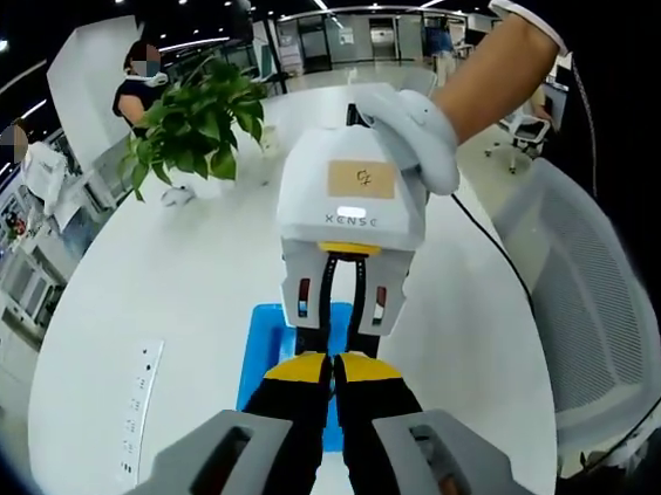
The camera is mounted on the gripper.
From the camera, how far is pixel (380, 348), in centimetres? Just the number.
28.5
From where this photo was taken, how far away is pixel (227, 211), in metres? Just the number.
0.533
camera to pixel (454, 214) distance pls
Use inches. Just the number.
16.7
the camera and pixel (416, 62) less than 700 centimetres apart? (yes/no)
Yes.
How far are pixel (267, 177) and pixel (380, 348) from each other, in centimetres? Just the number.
49.9
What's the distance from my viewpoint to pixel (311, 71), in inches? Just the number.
190.8
